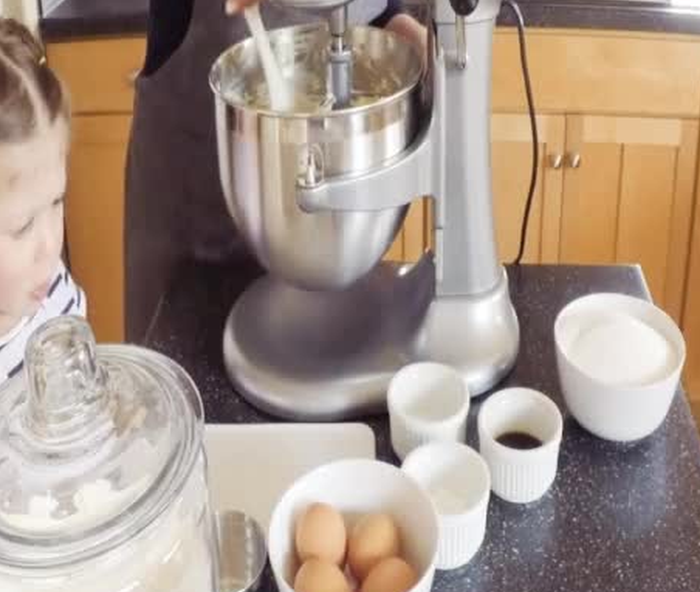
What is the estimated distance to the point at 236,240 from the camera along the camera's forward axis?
118 centimetres

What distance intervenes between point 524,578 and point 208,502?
0.24m

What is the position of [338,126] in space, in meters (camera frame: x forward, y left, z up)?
(0.82, 0.01, 0.12)

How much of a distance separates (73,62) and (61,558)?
1577 mm

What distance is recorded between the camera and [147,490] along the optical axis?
530 millimetres

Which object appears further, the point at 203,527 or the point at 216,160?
the point at 216,160

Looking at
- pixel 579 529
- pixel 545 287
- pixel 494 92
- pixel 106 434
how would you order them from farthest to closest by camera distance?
1. pixel 494 92
2. pixel 545 287
3. pixel 579 529
4. pixel 106 434

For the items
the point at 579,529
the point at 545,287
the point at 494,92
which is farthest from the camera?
the point at 494,92

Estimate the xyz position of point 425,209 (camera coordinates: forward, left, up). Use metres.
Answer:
(2.06, -0.13, 0.15)

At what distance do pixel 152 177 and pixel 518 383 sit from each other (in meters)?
0.53

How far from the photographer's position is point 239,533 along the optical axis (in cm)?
76

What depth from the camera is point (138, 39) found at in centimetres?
195

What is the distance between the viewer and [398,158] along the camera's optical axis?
0.87 metres

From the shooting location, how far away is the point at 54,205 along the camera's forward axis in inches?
40.0

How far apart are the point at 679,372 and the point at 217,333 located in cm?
41

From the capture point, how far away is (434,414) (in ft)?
2.89

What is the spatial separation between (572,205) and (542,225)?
2.5 inches

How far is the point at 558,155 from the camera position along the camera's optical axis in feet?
6.58

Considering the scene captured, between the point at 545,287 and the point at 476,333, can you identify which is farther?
the point at 545,287

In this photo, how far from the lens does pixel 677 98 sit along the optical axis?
193 cm

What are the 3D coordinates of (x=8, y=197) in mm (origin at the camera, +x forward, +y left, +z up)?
(968, 280, 81)

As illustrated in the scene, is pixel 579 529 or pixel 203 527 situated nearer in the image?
pixel 203 527

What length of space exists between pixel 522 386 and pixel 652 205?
119 cm
